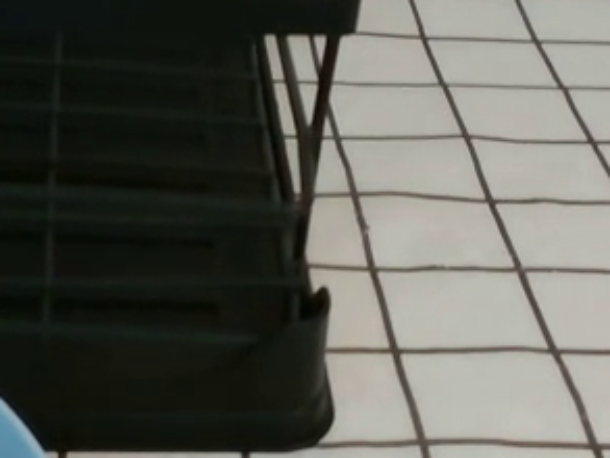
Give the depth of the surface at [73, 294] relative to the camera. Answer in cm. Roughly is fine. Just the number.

35

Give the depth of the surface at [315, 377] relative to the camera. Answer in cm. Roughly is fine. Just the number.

33

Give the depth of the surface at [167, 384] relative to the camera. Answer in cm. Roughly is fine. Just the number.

33

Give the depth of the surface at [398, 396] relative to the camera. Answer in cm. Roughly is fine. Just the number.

36

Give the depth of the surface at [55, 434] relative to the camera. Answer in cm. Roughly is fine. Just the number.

32

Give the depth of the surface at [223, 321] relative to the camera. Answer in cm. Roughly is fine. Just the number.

35

